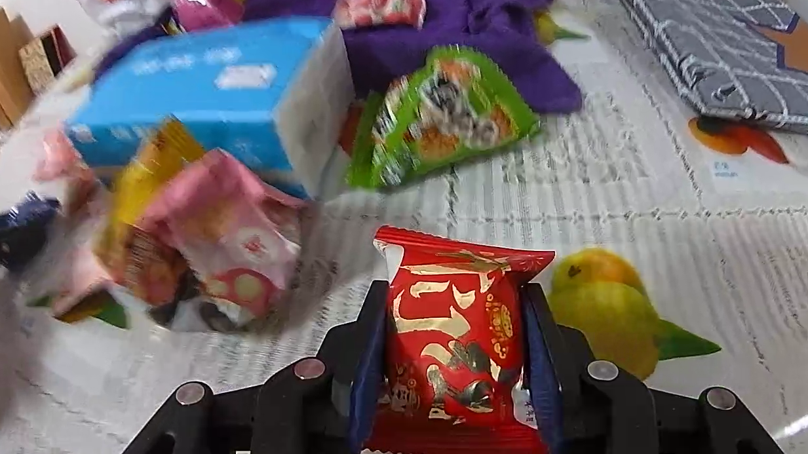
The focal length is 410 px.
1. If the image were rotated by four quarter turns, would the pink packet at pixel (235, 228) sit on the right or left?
Left.
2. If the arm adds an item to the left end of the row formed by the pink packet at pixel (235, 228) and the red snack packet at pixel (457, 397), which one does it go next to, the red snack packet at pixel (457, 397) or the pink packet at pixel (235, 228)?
The pink packet.
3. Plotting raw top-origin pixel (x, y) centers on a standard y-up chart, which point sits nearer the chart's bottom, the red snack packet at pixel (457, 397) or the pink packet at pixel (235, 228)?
The pink packet.
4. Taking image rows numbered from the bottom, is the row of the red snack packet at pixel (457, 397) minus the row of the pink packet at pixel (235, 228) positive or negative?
Negative.
